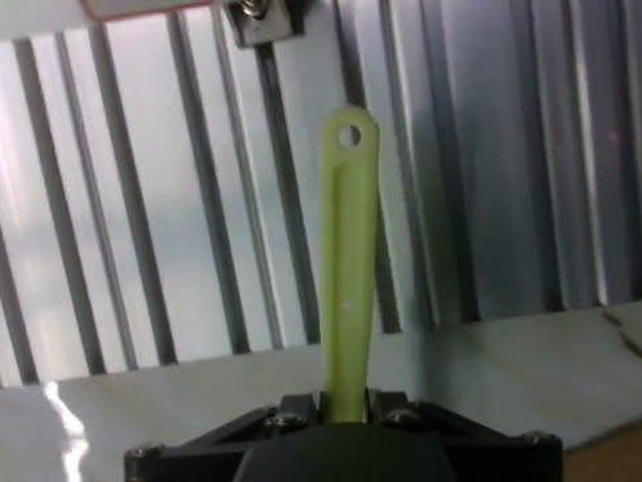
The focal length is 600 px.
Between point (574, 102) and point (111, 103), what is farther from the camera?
point (111, 103)

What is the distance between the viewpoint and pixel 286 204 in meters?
0.302

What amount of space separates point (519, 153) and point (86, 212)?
218 millimetres

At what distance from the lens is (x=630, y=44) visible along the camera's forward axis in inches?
10.48

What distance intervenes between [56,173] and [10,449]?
15.6 cm

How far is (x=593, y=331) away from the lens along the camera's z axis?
289mm

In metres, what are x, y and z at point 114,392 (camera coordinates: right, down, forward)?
(-0.110, 0.081, 0.331)

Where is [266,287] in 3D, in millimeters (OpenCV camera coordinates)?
(-28, 24, 311)

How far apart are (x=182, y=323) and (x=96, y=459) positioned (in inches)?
3.67

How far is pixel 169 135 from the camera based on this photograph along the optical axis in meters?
0.303

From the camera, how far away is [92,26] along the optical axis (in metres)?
0.299

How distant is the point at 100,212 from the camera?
1.034 ft

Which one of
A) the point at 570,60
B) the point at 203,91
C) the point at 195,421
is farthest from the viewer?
the point at 195,421

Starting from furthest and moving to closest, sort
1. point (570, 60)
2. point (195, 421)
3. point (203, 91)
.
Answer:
point (195, 421)
point (203, 91)
point (570, 60)

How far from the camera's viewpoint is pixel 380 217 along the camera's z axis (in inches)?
11.67

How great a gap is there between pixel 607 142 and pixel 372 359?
154mm

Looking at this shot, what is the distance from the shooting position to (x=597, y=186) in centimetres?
27.9

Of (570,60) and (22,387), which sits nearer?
(570,60)

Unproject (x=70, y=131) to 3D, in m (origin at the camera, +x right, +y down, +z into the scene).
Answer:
(-0.125, -0.054, 0.310)

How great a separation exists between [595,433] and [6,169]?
326 mm

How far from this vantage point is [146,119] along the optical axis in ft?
0.996

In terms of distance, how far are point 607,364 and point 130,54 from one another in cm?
27.7

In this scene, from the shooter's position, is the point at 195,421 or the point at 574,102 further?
the point at 195,421
